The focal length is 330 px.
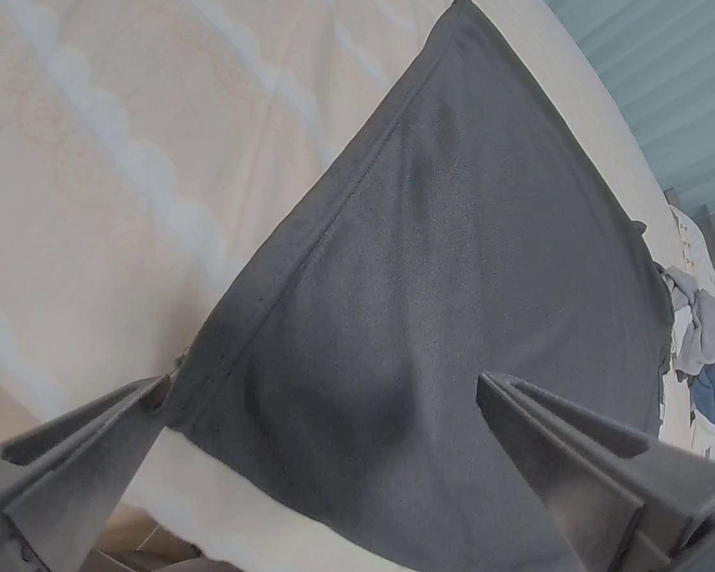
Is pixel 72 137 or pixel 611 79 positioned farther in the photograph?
pixel 611 79

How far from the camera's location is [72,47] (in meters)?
0.078

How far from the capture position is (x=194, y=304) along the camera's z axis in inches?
4.02

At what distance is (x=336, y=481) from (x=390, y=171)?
13.1 cm

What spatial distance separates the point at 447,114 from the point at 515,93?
153 mm

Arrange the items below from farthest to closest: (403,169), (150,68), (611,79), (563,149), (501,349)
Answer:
(611,79) > (563,149) > (501,349) > (403,169) > (150,68)

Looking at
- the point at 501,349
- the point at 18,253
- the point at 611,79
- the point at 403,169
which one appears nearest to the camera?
the point at 18,253

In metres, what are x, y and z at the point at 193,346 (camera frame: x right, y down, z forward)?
(-0.048, 0.019, 0.093)

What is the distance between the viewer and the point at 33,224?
0.073 metres

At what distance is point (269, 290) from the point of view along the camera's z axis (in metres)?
0.109

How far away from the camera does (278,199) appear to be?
12.3 cm

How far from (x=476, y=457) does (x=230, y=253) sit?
0.479ft

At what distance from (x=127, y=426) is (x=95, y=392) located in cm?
2.8

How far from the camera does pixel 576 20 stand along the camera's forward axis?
97.0 cm

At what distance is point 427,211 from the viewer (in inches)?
6.33

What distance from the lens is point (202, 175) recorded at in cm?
10.8

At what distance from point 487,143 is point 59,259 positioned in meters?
0.246

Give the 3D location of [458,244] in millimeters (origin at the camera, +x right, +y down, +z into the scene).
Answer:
(53, -20, 170)

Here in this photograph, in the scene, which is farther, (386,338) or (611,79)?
(611,79)

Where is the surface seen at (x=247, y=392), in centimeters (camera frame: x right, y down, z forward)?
(-3.4, 3.4, 10.1)

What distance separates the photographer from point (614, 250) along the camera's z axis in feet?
1.164

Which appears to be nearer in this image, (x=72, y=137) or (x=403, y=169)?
(x=72, y=137)

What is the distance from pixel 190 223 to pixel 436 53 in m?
0.216
